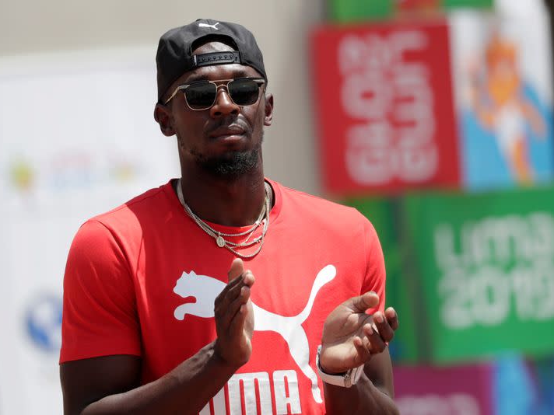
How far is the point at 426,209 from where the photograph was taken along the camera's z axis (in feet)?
39.6

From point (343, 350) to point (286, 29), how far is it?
772 centimetres

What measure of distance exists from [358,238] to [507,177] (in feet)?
24.0

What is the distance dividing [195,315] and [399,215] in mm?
7386

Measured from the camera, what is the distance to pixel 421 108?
1213 centimetres

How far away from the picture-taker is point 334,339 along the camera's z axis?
473 cm

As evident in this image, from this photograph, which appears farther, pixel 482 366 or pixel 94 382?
pixel 482 366

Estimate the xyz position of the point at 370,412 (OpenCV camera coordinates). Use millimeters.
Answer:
(216, 473, 4872)

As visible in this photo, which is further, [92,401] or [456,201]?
[456,201]

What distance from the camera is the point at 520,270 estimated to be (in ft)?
40.8

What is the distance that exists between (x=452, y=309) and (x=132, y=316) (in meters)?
7.45

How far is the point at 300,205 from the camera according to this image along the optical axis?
5383mm

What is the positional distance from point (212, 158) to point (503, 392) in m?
7.71

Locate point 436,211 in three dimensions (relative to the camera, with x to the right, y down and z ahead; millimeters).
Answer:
(913, 25, 12131)

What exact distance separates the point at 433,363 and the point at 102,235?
7406mm

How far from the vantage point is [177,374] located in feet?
14.6

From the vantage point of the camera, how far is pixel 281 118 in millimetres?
12164

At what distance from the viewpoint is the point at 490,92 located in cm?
1234

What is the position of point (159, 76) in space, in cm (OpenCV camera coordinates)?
(-29, -32, 519)

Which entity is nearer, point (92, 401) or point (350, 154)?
point (92, 401)

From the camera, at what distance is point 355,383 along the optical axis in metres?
4.72
